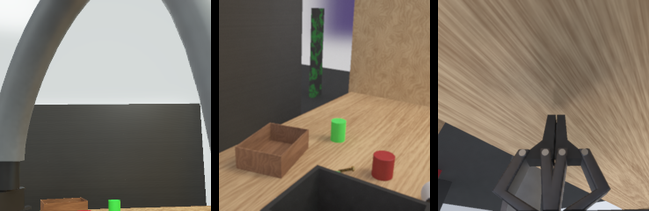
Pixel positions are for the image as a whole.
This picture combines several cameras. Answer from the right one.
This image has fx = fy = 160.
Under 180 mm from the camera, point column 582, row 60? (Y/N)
Y
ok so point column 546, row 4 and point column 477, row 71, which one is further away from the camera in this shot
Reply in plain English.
Ranking point column 546, row 4 and point column 477, row 71 by depth, the farther comes out as point column 477, row 71.
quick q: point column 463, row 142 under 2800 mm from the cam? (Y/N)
Y
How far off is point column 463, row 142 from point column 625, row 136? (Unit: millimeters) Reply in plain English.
A string stretched from point column 625, row 136 to point column 463, row 142 would measure 1890 mm.
